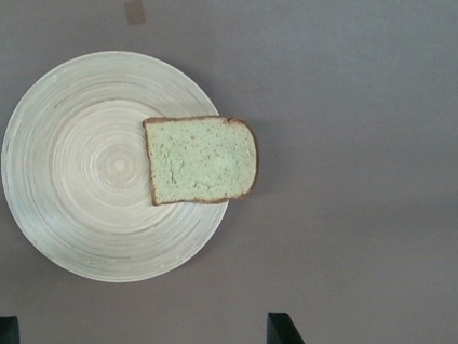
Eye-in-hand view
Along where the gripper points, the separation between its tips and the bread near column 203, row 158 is 36.6 cm.
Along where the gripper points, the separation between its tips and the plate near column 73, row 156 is 41.0 cm.
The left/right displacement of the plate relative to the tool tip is 12.3 cm left.
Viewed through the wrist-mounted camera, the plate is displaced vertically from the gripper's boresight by 3.7 cm up.
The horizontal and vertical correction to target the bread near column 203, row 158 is 4.9 cm right and 3.7 cm up.
